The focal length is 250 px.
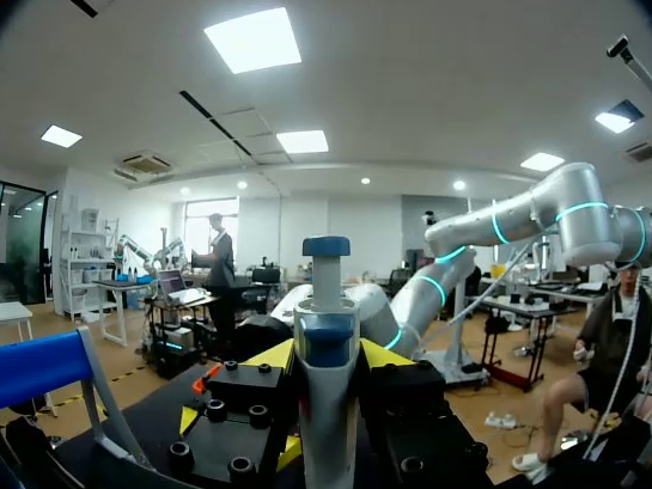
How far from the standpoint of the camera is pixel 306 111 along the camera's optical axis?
2.44 m

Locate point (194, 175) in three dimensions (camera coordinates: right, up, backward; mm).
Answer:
(-2339, 1240, -3975)

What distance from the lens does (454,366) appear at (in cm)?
200.1

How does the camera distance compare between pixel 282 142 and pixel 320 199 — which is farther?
pixel 320 199

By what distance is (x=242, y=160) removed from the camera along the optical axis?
3706 mm

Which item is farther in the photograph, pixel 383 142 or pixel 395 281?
pixel 395 281

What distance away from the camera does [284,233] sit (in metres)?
5.48

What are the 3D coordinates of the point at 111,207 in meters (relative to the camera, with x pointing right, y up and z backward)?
(-4.180, 0.737, -3.614)

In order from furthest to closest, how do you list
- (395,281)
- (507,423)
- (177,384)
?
(395,281) → (507,423) → (177,384)

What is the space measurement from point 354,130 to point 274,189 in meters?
2.65

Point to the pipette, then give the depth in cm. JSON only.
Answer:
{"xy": [324, 415], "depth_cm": 10.5}

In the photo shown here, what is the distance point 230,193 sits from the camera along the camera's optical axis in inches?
206.56

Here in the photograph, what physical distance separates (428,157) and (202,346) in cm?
376.8

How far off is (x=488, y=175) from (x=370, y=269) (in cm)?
306.3

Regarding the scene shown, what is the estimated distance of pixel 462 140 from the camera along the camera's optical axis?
2.83 m

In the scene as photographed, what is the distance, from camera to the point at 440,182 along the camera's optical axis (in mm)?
4381

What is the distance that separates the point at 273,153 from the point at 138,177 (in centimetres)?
284.1

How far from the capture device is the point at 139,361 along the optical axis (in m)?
1.89
